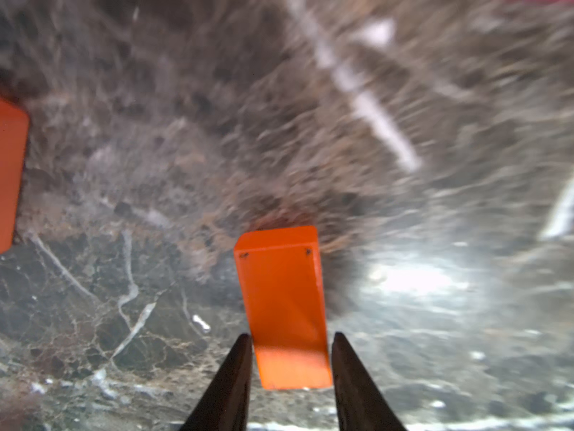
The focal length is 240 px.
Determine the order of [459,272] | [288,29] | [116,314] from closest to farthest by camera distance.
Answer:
[288,29]
[459,272]
[116,314]

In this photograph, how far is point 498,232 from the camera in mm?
87

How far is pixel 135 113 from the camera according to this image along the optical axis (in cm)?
8.6

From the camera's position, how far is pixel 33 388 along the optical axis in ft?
0.467

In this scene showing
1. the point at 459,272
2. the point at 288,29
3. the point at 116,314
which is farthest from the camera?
the point at 116,314

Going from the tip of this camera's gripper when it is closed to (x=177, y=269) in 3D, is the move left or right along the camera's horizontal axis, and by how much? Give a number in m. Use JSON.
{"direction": "left", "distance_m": 0.048}

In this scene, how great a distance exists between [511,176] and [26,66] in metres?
0.172

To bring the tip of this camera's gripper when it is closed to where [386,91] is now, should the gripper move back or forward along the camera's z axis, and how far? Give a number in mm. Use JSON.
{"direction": "back", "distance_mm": 20}

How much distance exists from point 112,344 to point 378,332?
0.130 m

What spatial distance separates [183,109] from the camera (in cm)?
8.4

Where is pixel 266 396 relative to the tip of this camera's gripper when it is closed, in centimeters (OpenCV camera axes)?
(-1.1, 3.8, 2.9)

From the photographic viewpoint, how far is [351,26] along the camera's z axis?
0.234ft

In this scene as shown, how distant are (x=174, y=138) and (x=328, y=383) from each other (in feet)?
0.348

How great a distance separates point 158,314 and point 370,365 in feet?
0.333

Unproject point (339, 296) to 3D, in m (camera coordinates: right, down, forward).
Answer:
(0.022, 0.032, 0.102)

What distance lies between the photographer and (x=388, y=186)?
86 mm

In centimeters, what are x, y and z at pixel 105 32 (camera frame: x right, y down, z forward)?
(-6.0, -5.7, 7.8)

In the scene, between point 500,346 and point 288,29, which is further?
point 500,346

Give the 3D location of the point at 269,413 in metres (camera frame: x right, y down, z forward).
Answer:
(-0.009, 0.097, 0.129)

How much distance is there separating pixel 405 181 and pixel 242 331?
9.2 cm

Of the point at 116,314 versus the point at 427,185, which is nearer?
the point at 427,185

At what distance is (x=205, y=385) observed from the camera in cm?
12.7

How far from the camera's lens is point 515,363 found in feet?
0.343

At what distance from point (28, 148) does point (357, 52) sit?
0.416 feet

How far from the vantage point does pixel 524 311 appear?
0.096 m

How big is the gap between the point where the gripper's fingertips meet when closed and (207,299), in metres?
0.041
